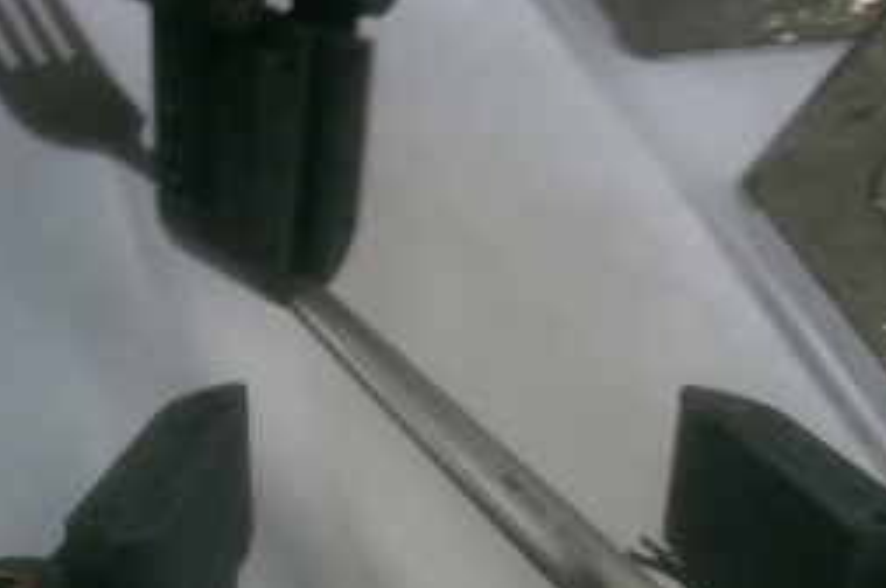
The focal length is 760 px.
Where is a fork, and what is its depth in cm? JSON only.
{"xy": [64, 96], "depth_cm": 14.1}
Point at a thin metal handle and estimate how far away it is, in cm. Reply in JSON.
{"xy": [597, 575], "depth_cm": 10.7}
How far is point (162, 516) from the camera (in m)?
0.069
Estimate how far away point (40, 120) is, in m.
0.138
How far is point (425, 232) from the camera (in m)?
0.211
